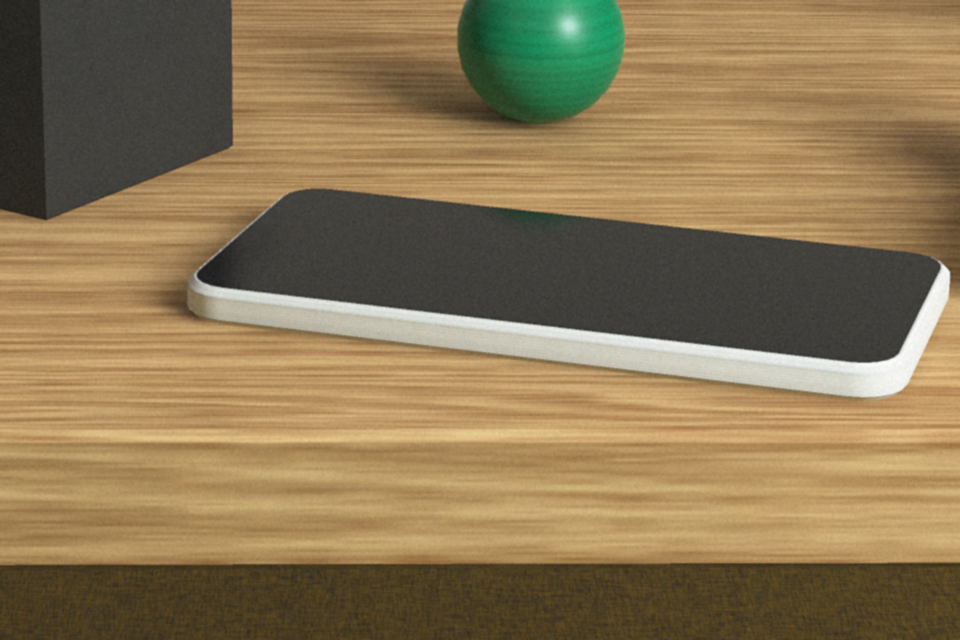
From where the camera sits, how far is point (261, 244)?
2.357ft

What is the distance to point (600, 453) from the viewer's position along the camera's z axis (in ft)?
2.11

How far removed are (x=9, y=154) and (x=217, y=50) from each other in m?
0.07

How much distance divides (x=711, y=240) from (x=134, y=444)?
154 millimetres

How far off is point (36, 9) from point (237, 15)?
19.5cm

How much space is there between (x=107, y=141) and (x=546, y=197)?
4.12 inches

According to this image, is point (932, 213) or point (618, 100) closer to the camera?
point (932, 213)

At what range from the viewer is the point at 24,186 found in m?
0.76

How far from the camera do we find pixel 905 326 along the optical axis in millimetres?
677

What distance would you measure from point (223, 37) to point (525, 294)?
145mm

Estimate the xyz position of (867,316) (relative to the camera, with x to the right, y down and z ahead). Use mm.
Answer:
(81, -1, 682)

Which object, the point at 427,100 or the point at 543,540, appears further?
the point at 427,100

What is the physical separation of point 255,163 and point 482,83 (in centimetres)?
6.3

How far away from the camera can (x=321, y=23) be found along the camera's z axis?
92.4 cm

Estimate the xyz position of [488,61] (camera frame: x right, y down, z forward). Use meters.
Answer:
(0.002, -0.065, 0.817)

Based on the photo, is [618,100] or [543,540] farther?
[618,100]

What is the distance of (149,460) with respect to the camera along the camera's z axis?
63.9 centimetres

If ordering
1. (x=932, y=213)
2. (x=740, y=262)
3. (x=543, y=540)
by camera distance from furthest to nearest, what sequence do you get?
(x=932, y=213) > (x=740, y=262) > (x=543, y=540)

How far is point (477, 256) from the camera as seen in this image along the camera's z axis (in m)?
0.71

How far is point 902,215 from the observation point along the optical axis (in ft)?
2.53

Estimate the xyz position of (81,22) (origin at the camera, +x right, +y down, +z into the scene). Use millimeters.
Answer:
(-91, -68, 752)

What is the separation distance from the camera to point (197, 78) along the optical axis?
0.79 meters

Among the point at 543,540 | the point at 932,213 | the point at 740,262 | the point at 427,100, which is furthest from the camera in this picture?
the point at 427,100
